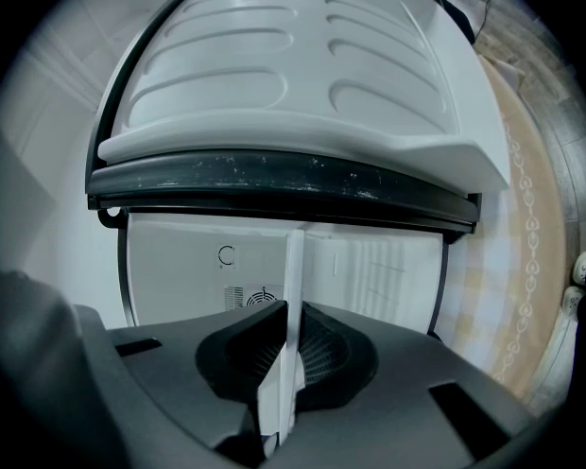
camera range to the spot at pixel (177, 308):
29.2 centimeters
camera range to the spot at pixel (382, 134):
6.9 centimeters
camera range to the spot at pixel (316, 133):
6.7 centimeters
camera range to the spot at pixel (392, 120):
8.7 centimeters
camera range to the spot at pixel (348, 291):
37.9 centimeters
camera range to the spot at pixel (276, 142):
7.3 centimeters
